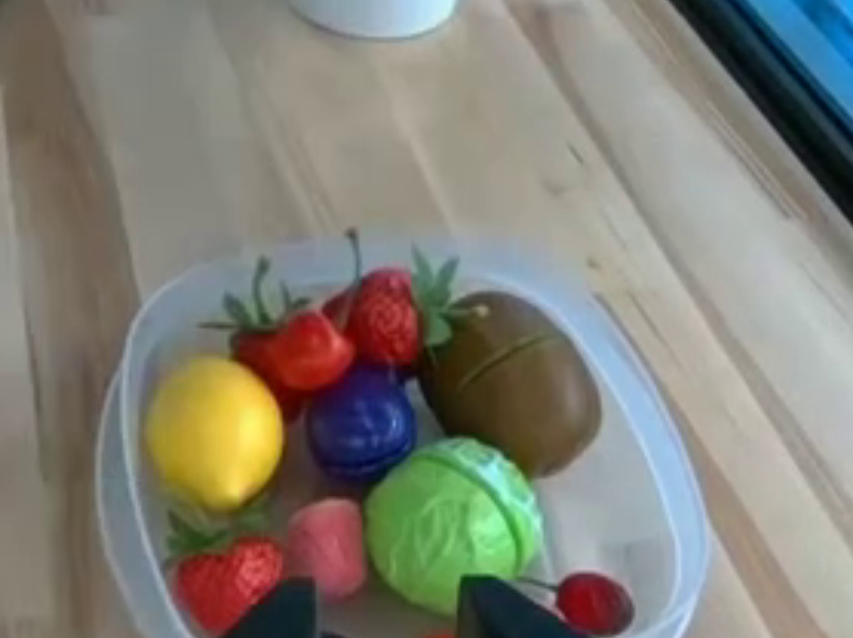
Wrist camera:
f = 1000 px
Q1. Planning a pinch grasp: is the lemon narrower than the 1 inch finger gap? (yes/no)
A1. no

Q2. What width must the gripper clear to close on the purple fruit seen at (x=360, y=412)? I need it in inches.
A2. 1.4 inches

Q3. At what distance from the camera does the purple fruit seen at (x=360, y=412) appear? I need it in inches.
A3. 12.4 inches

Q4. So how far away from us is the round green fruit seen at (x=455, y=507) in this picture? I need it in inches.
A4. 11.4 inches

